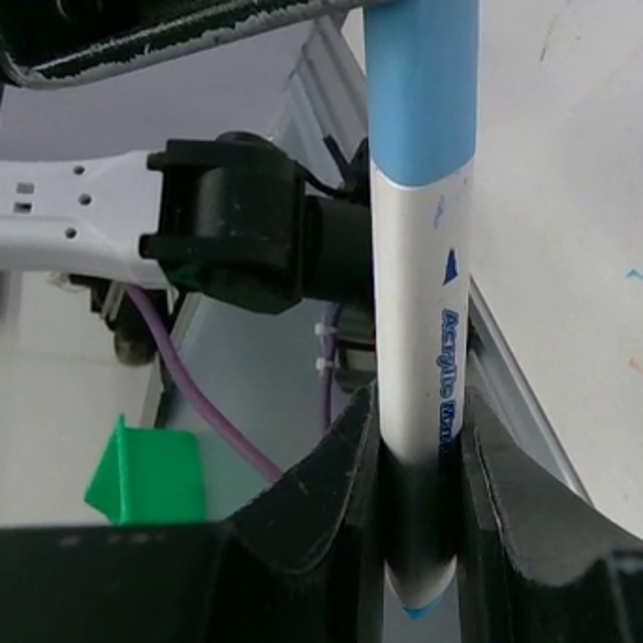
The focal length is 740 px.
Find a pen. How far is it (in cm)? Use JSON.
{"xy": [420, 36], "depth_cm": 7.4}
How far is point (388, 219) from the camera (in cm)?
9.0
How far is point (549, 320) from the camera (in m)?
0.354
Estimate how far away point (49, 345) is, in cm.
250.1
